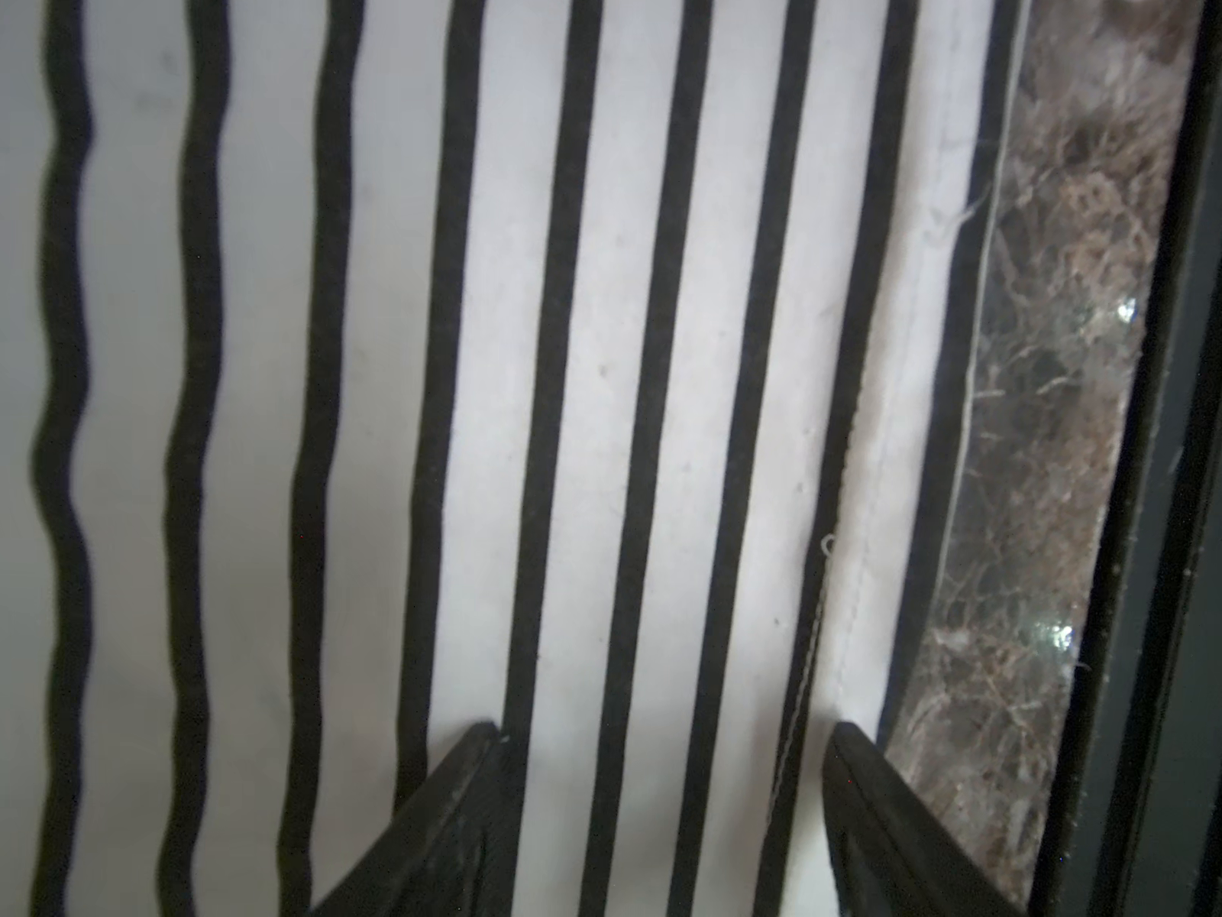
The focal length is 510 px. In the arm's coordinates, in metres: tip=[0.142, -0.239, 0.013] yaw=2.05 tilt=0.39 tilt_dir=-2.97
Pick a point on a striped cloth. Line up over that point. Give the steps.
Striped cloth: pixel (458, 326)
Going straight down, the gripper lands at: (661, 731)
Gap right in the picture: about -0.035 m
Gap up in the picture: about 0.071 m
Picture right, in the arm's axes = (cos(yaw), sin(yaw)) = (cos(2.05), sin(2.05)) = (-0.461, 0.887)
Picture up, in the arm's axes = (-sin(yaw), cos(yaw)) = (-0.887, -0.461)
Move = gap right * picture right + gap up * picture up = -0.035 * (-0.461, 0.887) + 0.071 * (-0.887, -0.461) = (-0.047, -0.064) m
Target = tip + move = (0.142, -0.239) + (-0.047, -0.064) = (0.095, -0.303) m
Distance to move = sqrt((-0.047)^2 + (-0.064)^2) = 0.079 m
Lined up before the move (within 0.02 m)? 0.079 >= 0.02, so no
